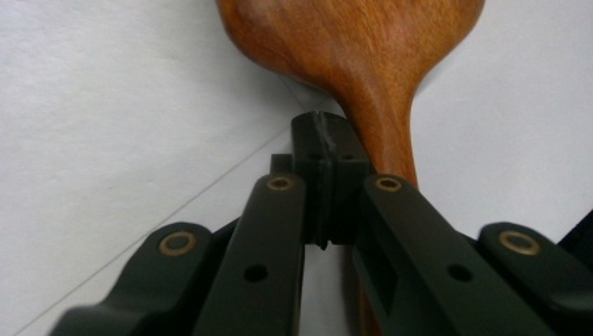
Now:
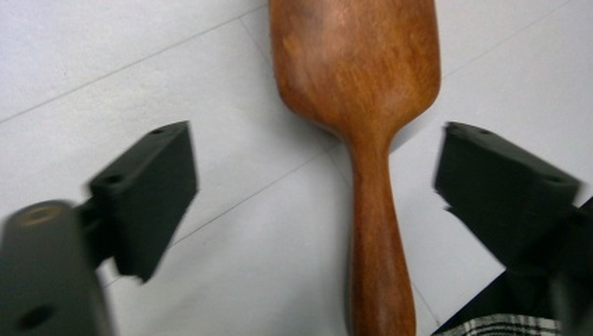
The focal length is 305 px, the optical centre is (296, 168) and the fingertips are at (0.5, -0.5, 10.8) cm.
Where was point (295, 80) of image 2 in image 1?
[251, 2]
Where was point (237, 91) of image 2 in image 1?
[161, 30]
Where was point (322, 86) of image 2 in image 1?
[298, 8]
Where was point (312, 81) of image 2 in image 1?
[280, 3]
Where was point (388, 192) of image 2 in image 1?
[412, 179]
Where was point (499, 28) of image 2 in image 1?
out of view
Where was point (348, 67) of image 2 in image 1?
out of view
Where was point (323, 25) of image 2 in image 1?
out of view
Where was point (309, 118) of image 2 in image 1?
[281, 68]
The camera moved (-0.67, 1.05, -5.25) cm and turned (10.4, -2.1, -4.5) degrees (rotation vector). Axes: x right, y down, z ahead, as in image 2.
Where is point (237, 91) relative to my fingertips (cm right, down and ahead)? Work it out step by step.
In image 1: (161, 30)
Lens distortion: small
Corrected for the turn = (161, 30) rotated by (-10.4, 2.1, 4.5) degrees = (190, 85)
Shift in x = 190 − 237 = -47 px
Pixels from centre = 190 − 296 = -106 px
Depth = (focal length × move right − pixels from centre × move ahead) / shift = (305 × (-0.67) − (-106) × (-5.25)) / (-47) = (-204.35 − 556.5) / (-47) = -760.85 / (-47) = 16.2 cm
Right of the camera = (x − centre x) × depth / focal length = (237 − 296) × 16.2 / 305 = -3.1 cm
Down from the camera = (y − centre y) × depth / focal length = (91 − 168) × 16.2 / 305 = -4.1 cm
From the fingertips = (right, down, depth) − fingertips = (-3.1, -4.1, 16.2) − (0.5, -0.5, 10.8) = (-3.6, -3.6, 5.4) cm
If I closed now, would that point be between the fingertips? no
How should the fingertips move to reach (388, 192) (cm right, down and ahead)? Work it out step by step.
In image 1: (412, 179)
Lens distortion: small
Corrected for the turn = (412, 179) rotated by (-10.4, 2.1, 4.5) degrees = (425, 246)
Shift in y = 246 − 192 = 54 px
Pixels from centre = 246 − 168 = 78 px
Depth = (focal length × move down − pixels from centre × move ahead) / shift = (305 × 1.05 − 78 × (-5.25)) / 54 = (320.25 − (-409.5)) / 54 = 729.75 / 54 = 13.5 cm
Right of the camera = (x − centre x) × depth / focal length = (388 − 296) × 13.5 / 305 = 4.1 cm
Down from the camera = (y − centre y) × depth / focal length = (192 − 168) × 13.5 / 305 = 1.1 cm
From the fingertips = (right, down, depth) − fingertips = (4.1, 1.1, 13.5) − (0.5, -0.5, 10.8) = (3.6, 1.6, 2.7) cm
If I closed now, would that point be between the fingertips? no
